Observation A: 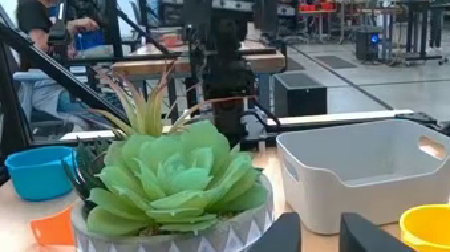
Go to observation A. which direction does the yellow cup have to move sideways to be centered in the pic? left
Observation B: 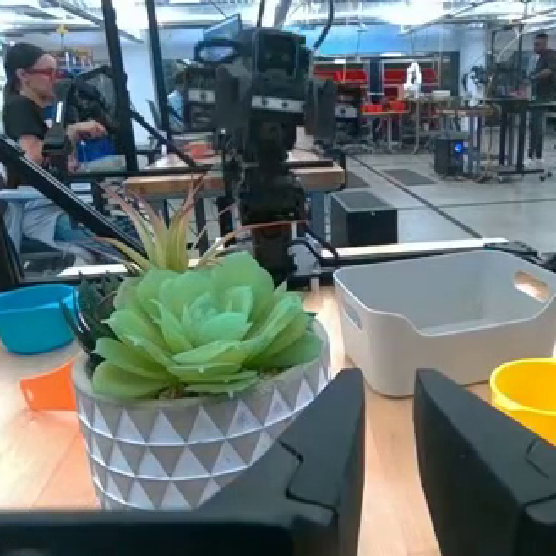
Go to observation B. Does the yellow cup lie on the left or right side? right
